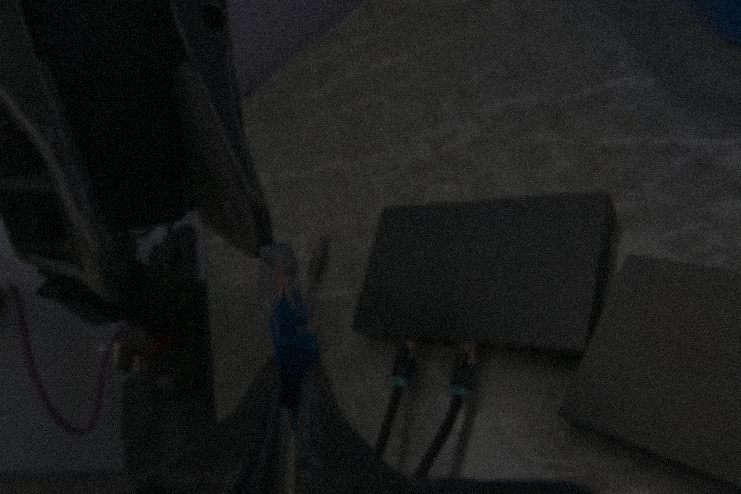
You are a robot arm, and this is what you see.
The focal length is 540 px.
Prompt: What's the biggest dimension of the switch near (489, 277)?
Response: I'd put the switch near (489, 277) at 161 millimeters.

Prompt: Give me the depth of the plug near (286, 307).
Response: 130 millimeters, roughly.

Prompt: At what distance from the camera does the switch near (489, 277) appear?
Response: It's roughly 341 millimeters from the lens.

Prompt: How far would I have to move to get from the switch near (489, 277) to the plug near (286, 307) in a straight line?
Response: Approximately 243 millimeters.

